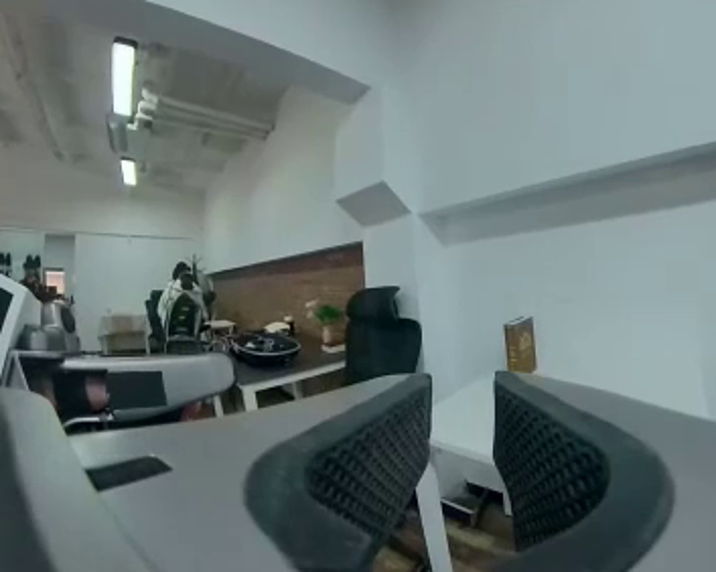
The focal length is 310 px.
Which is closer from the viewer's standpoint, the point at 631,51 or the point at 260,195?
the point at 631,51

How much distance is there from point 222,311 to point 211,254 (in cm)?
90.3

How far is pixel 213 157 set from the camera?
4.339 metres

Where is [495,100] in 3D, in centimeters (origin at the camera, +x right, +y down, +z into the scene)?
(48.7, -70.5, 94.0)

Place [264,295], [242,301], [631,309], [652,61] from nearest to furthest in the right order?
[652,61], [631,309], [264,295], [242,301]

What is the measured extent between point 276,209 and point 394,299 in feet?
6.059

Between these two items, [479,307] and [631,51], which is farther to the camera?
[479,307]

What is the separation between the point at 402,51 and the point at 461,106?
607mm

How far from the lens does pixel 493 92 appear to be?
94.3 cm

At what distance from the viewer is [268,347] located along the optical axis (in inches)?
70.57

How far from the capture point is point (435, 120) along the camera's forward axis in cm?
119.9

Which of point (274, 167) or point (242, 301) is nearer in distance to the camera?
point (274, 167)

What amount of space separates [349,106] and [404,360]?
1250 millimetres

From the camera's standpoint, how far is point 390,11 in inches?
52.98

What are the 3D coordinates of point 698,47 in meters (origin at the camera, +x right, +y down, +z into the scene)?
(0.913, -0.659, 0.330)

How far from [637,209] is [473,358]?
0.946m

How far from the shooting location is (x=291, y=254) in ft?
8.411

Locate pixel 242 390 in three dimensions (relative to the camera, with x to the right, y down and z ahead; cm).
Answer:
(-56.3, 49.9, 154.5)

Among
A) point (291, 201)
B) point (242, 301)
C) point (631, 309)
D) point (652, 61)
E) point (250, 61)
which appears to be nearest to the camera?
point (652, 61)

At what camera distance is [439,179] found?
1214mm

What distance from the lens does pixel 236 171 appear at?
3.991 meters

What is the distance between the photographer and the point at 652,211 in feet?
2.160

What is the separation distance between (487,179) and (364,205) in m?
0.637
